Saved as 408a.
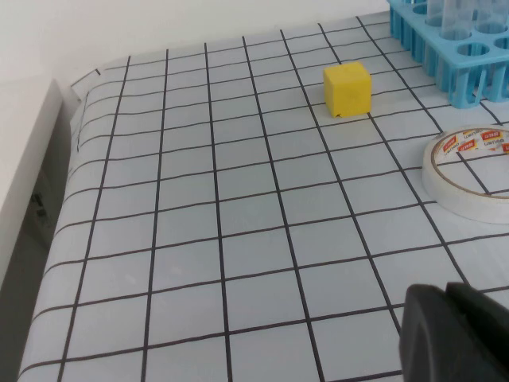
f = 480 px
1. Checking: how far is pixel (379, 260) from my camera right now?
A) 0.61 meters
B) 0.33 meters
B)
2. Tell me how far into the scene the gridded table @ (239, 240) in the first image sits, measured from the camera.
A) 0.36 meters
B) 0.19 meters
A)
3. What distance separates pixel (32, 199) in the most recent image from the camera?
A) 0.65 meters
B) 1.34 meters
A)
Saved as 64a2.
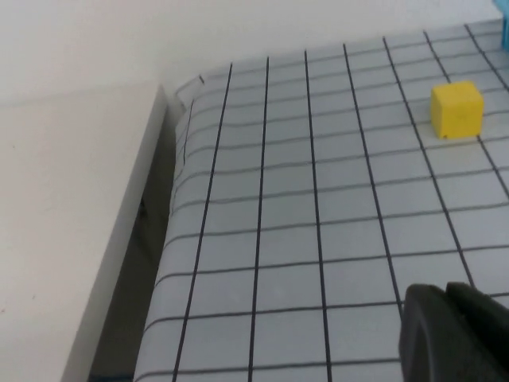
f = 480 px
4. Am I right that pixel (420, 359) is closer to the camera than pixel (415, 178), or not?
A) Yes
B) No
A)
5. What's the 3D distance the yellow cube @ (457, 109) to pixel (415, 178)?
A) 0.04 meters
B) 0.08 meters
B)
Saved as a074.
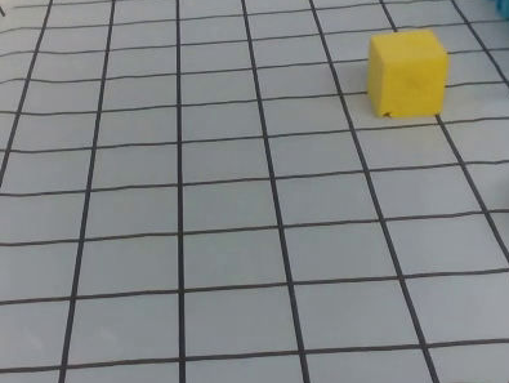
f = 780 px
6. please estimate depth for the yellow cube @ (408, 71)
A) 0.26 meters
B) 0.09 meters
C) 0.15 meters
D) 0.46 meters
D)
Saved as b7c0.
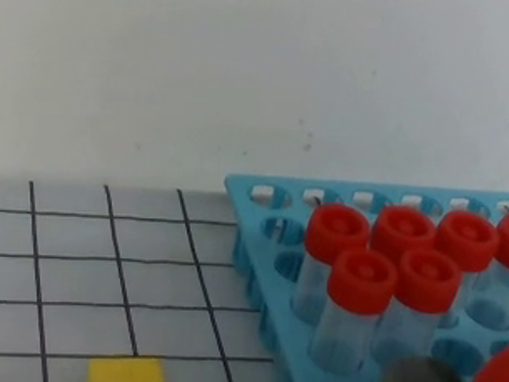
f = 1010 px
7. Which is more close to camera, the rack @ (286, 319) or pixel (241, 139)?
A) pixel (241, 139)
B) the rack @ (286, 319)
B)
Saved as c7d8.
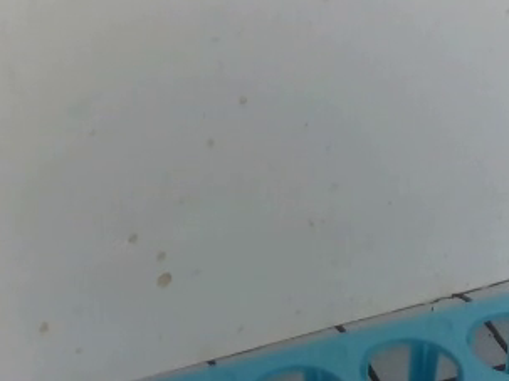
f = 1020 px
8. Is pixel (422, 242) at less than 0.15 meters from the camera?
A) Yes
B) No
B)
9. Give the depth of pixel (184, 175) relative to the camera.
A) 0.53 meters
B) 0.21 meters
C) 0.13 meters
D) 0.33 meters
D)
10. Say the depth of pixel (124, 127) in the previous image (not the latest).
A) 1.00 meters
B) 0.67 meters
B)
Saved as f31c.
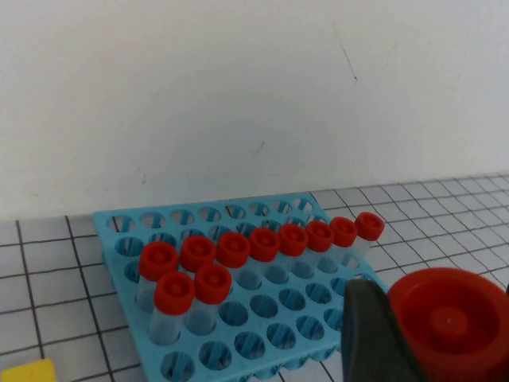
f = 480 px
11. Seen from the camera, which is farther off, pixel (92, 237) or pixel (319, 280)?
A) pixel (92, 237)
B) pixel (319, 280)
A)
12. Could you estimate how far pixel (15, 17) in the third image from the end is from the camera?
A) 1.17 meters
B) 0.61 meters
B)
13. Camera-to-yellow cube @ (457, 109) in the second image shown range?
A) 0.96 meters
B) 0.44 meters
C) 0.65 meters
B)
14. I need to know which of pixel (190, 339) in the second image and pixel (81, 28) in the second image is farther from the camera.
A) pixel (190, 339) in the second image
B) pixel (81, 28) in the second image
B)
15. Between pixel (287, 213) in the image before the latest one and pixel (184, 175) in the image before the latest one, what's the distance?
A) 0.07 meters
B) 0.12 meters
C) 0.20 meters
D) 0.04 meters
D)
